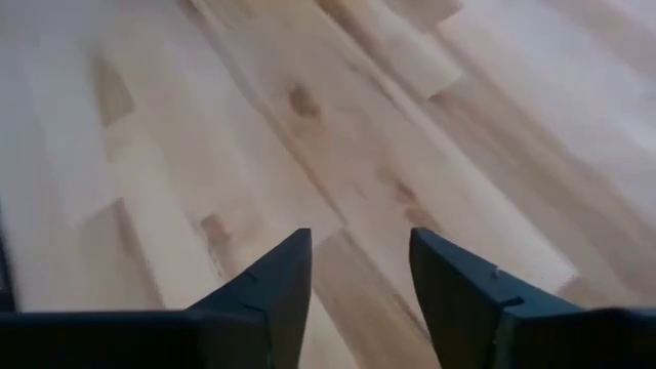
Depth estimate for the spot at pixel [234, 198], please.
about 0.24 meters

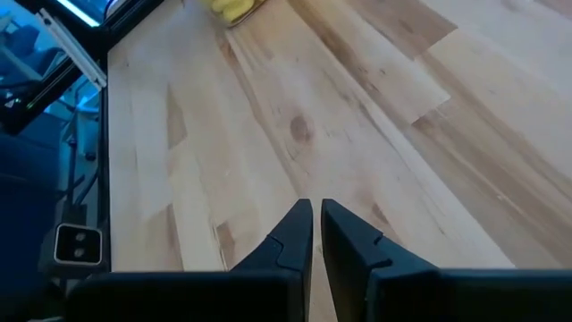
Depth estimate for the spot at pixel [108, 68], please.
about 0.53 meters

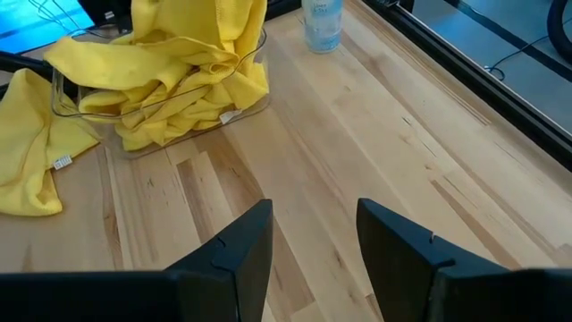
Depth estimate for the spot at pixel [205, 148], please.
about 0.40 meters

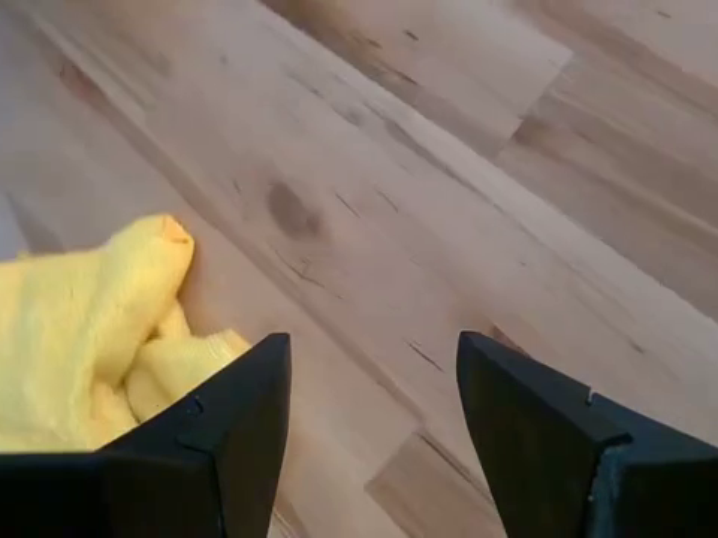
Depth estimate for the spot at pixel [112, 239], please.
about 0.25 meters

